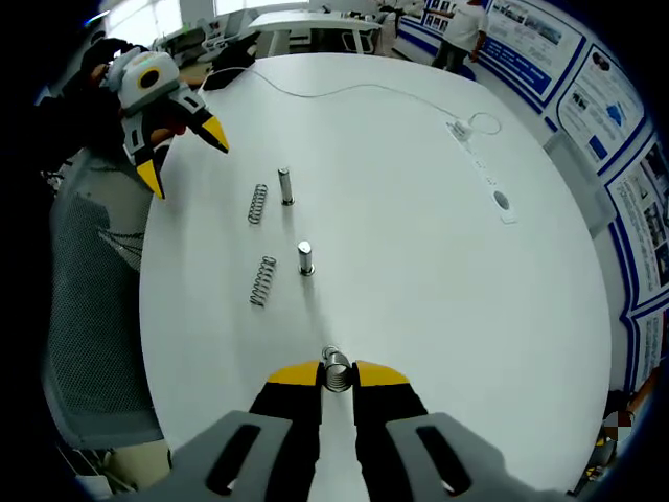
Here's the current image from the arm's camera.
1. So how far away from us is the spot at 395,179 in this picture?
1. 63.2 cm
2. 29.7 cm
2. 29.7 cm
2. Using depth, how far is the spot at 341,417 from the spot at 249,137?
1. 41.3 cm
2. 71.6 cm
1. 41.3 cm
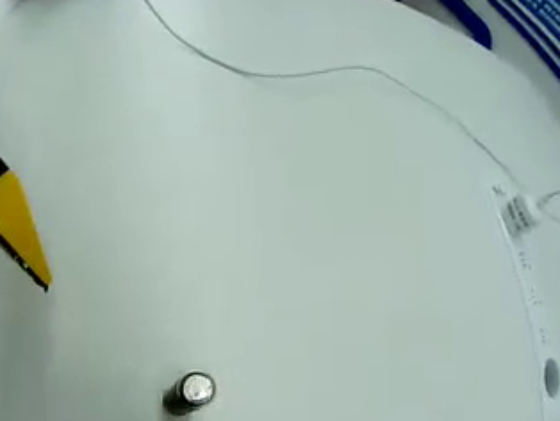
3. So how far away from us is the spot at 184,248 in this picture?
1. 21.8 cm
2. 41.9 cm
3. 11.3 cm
1. 21.8 cm
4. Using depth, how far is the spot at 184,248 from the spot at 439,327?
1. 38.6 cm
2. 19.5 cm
2. 19.5 cm
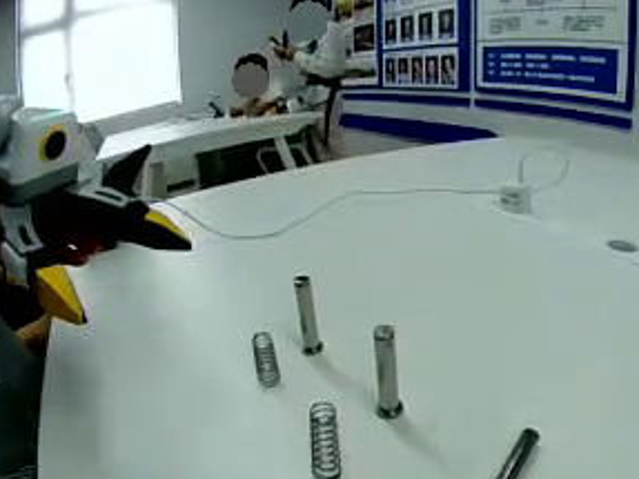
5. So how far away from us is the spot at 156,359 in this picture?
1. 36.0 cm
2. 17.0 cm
1. 36.0 cm
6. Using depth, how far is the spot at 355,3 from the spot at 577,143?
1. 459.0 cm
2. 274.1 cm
2. 274.1 cm
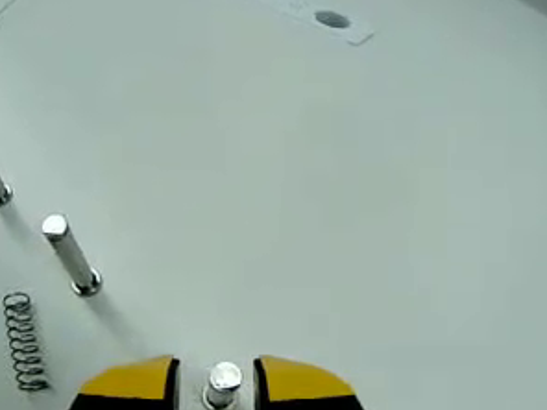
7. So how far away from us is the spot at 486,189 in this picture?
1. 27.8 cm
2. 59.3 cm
1. 27.8 cm
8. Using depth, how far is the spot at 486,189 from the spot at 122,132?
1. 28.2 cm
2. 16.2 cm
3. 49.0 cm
1. 28.2 cm
